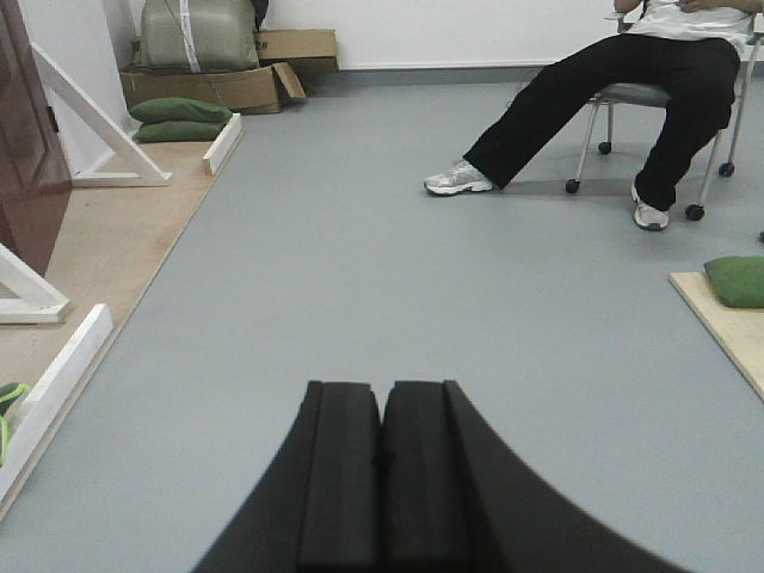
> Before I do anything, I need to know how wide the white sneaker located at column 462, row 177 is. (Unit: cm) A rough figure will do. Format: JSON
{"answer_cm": 12}
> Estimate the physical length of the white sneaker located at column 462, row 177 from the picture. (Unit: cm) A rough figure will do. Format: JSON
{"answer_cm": 24}
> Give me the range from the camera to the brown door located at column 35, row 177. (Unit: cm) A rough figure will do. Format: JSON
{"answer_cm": 197}
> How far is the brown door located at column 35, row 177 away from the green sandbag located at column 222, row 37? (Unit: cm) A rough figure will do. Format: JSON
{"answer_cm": 154}
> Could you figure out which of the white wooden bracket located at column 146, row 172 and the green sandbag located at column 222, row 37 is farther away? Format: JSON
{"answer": "green sandbag"}
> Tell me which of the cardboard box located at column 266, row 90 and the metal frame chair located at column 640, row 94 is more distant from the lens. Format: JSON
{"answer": "cardboard box"}
